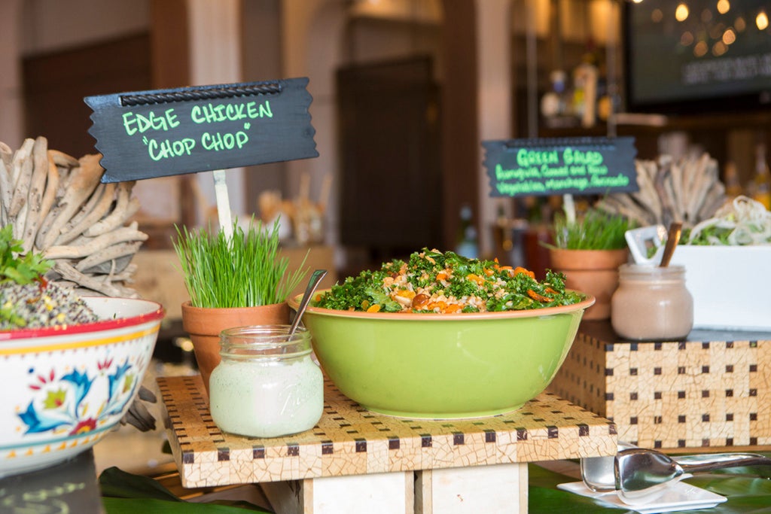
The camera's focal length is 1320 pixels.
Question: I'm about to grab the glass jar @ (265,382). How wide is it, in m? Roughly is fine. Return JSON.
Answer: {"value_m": 0.1}

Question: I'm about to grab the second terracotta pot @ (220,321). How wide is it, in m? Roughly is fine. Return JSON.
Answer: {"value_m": 0.1}

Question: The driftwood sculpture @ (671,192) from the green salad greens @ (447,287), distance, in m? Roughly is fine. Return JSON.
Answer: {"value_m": 0.6}

